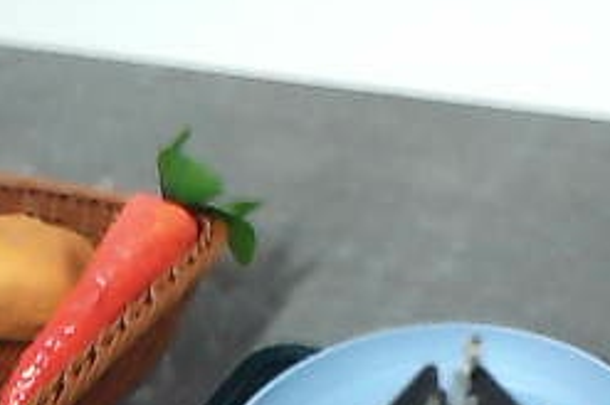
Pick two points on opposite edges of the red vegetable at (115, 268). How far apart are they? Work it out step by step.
Real size ≈ 11.0 cm
Opposite edges: (11, 373), (179, 206)
Apparent size = √((179 - 11)² + (373 - 206)²) = 237 px
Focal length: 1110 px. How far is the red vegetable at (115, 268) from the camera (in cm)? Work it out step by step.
Distance from the camera = focal length · real size / apparent size = 1110 · 11.0 / 237 = 51.5 cm
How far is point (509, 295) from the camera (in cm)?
62.8
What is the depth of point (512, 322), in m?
0.607
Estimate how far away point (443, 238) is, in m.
0.685
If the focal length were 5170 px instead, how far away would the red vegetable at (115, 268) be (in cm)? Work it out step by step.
Distance from the camera = focal length · real size / apparent size = 5170 · 11.0 / 237 = 240.0 cm
